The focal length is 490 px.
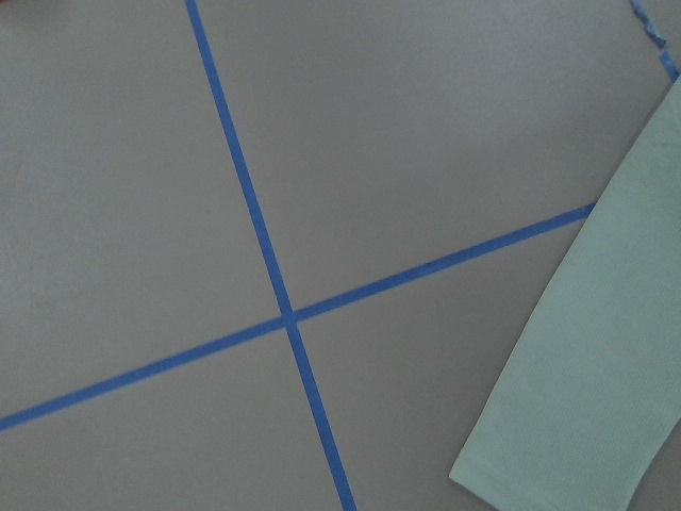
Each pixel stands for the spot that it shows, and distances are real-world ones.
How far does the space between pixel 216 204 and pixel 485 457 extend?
12.01 inches

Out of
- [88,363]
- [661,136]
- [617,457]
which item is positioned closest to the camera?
[617,457]

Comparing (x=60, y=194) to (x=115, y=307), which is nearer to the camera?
(x=115, y=307)

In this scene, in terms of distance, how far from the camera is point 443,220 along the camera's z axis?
429mm

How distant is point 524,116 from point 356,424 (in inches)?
12.08

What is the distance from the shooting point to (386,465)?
0.384 m

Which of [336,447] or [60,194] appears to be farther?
[60,194]

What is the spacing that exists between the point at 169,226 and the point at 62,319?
0.120 metres

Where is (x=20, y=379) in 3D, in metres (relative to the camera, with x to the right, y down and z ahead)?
(-0.267, 0.101, 0.412)

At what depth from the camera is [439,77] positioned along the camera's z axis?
46.1 centimetres

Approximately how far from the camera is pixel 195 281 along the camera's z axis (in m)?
0.425

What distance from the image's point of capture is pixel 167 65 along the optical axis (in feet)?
1.562

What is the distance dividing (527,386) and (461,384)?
5.2cm

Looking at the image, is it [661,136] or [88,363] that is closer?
[88,363]

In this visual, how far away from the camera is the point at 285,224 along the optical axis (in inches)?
17.09

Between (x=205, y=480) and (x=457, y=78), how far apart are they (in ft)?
1.342

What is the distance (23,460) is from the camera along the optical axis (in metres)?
0.396

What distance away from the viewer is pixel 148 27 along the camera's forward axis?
487 millimetres

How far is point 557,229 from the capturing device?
423 mm

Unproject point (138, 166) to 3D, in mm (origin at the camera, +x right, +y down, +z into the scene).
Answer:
(-185, -84, 453)

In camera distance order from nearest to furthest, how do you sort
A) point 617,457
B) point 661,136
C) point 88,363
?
point 617,457 → point 88,363 → point 661,136

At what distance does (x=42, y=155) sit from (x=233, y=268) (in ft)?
0.708

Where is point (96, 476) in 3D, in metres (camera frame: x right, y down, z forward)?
(-0.194, 0.173, 0.391)
